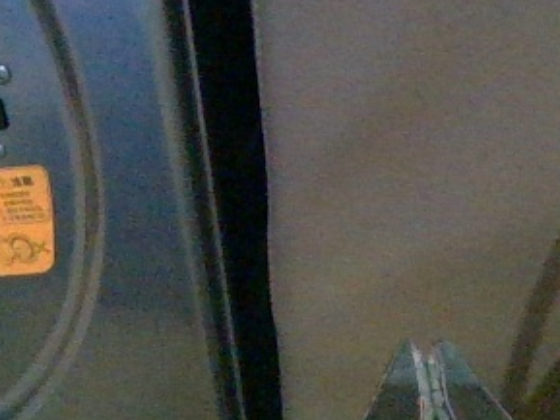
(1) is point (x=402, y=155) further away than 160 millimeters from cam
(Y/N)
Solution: Y
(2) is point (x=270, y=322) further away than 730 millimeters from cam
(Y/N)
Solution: N
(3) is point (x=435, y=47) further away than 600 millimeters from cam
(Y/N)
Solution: N
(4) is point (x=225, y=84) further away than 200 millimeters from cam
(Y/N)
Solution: Y
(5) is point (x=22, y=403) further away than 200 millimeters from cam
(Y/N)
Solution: Y
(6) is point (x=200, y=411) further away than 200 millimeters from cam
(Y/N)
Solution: Y
